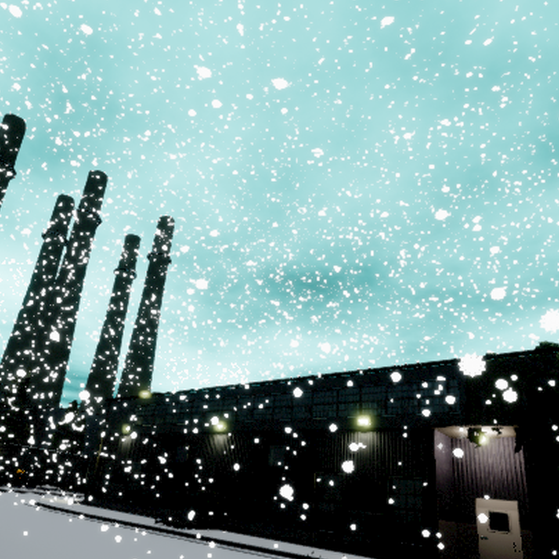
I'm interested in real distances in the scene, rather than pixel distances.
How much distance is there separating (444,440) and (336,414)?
4.76m

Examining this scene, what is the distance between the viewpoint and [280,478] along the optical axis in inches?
825

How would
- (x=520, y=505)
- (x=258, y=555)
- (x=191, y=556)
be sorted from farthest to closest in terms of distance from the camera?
(x=520, y=505) > (x=258, y=555) > (x=191, y=556)

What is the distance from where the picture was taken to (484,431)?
17265 mm

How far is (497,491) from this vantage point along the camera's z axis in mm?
17383

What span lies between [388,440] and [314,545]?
5725mm

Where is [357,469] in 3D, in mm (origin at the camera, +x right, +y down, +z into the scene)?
(3376, 8541, 18924)

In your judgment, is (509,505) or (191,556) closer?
(191,556)

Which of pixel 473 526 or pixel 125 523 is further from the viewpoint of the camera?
pixel 125 523

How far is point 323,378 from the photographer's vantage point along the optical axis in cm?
2206

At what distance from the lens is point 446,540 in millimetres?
16495

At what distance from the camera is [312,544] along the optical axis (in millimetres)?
18519

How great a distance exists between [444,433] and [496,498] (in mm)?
2947

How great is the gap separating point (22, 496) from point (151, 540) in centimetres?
3042

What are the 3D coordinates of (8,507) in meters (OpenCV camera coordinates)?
(-15.71, 13.33, 22.62)

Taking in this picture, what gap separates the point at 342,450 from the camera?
19732 millimetres

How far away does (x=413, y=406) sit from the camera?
19.0m

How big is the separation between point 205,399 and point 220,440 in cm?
310

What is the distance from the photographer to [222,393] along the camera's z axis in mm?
25828

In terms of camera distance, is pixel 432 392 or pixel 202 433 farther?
pixel 202 433

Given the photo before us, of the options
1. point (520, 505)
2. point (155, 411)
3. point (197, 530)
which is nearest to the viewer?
point (520, 505)

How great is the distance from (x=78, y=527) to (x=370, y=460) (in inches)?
507

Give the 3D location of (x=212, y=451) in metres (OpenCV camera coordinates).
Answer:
(-3.94, 10.21, 24.29)
